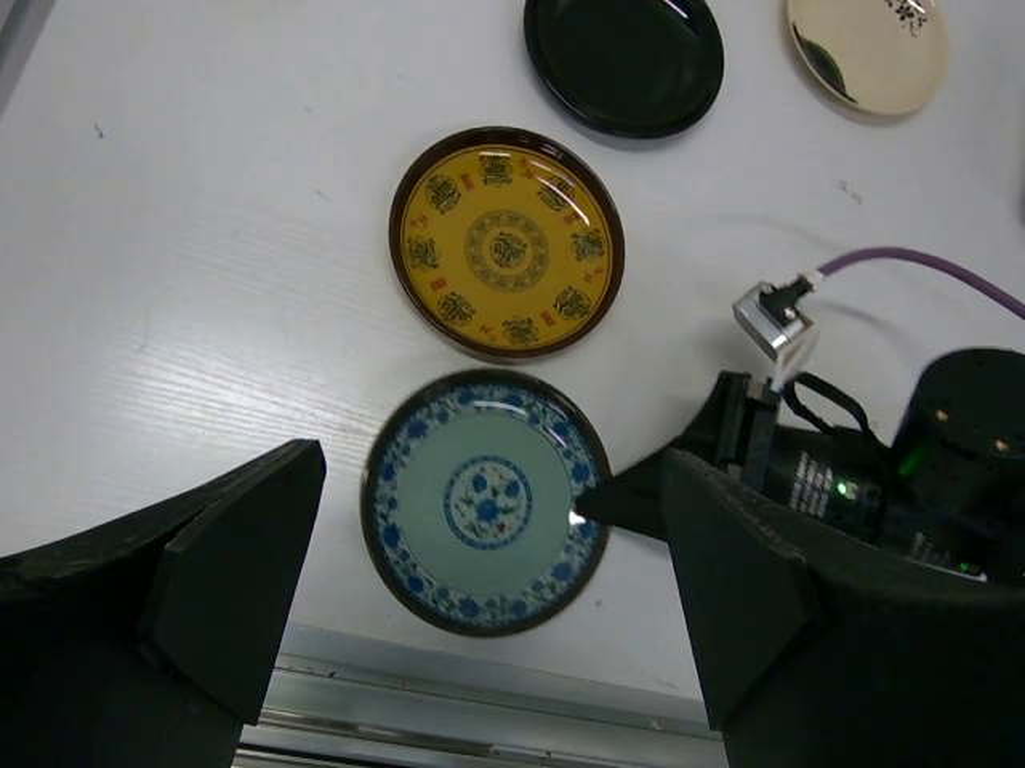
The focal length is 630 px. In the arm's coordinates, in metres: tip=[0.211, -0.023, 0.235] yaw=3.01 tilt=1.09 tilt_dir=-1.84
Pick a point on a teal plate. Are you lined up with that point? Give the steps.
Teal plate: at (474, 535)
Spot straight below the gripper: (403, 489)
Error right in the image ≈ 0.043 m
Error up in the image ≈ -0.027 m
Image right, in the arm's axes = (cos(yaw), sin(yaw)) = (cos(3.01), sin(3.01)) = (-0.991, 0.131)
Image up, in the arm's axes = (-sin(yaw), cos(yaw)) = (-0.131, -0.991)
Move = error right · image right + error up · image up = 0.043 · (-0.991, 0.131) + (-0.027) · (-0.131, -0.991) = (-0.039, 0.032) m
Target = tip + move = (0.211, -0.023) + (-0.039, 0.032) = (0.172, 0.009) m
Length of the move = √((-0.039)² + 0.032²) = 0.050 m
Lined up (within 0.02 m)? 0.050 ≥ 0.02, so no
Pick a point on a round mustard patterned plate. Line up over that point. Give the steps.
Round mustard patterned plate: at (503, 231)
Spot straight below the gripper: (403, 489)
Error right in the image ≈ 0.056 m
Error up in the image ≈ 0.164 m
Image right, in the arm's axes = (cos(yaw), sin(yaw)) = (cos(3.01), sin(3.01)) = (-0.991, 0.131)
Image up, in the arm's axes = (-sin(yaw), cos(yaw)) = (-0.131, -0.991)
Move = error right · image right + error up · image up = 0.056 · (-0.991, 0.131) + 0.164 · (-0.131, -0.991) = (-0.077, -0.155) m
Target = tip + move = (0.211, -0.023) + (-0.077, -0.155) = (0.134, -0.178) m
Length of the move = √((-0.077)² + (-0.155)²) = 0.173 m
Lined up before moving (within 0.02 m)? 0.173 ≥ 0.02, so no
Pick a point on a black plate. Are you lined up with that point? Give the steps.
Black plate: at (635, 64)
Spot straight below the gripper: (403, 489)
Error right in the image ≈ 0.149 m
Error up in the image ≈ 0.300 m
Image right, in the arm's axes = (cos(yaw), sin(yaw)) = (cos(3.01), sin(3.01)) = (-0.991, 0.131)
Image up, in the arm's axes = (-sin(yaw), cos(yaw)) = (-0.131, -0.991)
Move = error right · image right + error up · image up = 0.149 · (-0.991, 0.131) + 0.300 · (-0.131, -0.991) = (-0.187, -0.278) m
Target = tip + move = (0.211, -0.023) + (-0.187, -0.278) = (0.024, -0.301) m
Length of the move = √((-0.187)² + (-0.278)²) = 0.335 m
Lined up (within 0.02 m)? 0.335 ≥ 0.02, so no
